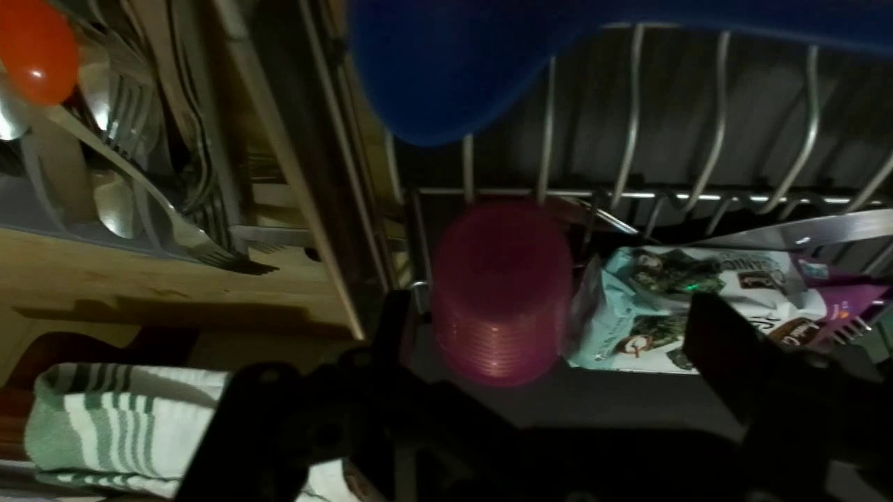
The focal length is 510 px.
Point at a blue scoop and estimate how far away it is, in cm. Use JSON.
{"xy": [451, 54], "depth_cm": 16.3}
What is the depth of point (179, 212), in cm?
31.8
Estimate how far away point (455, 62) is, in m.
0.165
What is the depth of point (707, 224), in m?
0.267
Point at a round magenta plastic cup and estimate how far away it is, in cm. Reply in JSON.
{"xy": [504, 265], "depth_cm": 20.8}
